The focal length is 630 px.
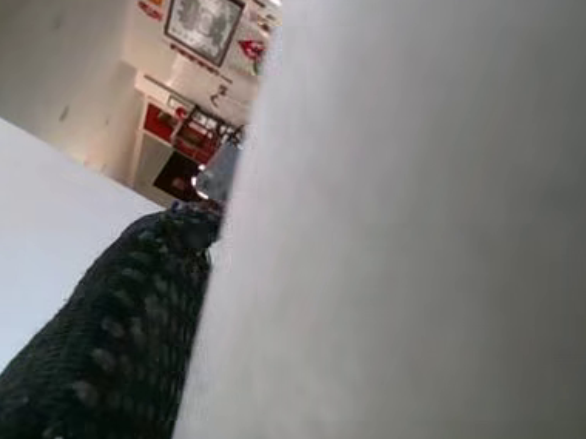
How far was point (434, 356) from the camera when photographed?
6.1 centimetres

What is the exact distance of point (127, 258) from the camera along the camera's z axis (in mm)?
74

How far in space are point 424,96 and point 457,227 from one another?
0.01 meters

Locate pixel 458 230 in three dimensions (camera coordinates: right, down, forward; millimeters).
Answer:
(16, 1, 57)

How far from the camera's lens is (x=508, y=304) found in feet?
0.19

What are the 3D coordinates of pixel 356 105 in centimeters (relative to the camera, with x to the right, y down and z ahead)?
(0.6, -1.1, 6.1)

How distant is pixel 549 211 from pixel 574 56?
14mm

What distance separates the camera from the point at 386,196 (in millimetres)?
60

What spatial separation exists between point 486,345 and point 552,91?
25mm

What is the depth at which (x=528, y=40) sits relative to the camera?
0.169 feet

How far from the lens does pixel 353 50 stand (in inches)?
2.40

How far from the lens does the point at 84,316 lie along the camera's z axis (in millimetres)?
67

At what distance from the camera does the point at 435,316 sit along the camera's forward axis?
0.197ft

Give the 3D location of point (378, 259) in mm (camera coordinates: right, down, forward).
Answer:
(9, 4, 62)

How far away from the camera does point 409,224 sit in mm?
59
